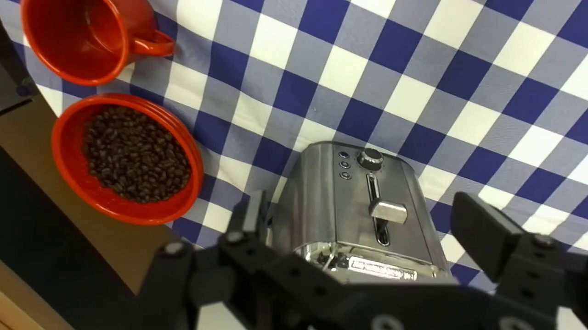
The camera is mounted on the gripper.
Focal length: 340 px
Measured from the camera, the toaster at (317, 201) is 0.320 metres away.
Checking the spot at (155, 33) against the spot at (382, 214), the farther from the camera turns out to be the spot at (155, 33).
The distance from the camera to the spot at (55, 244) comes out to 0.681 metres.
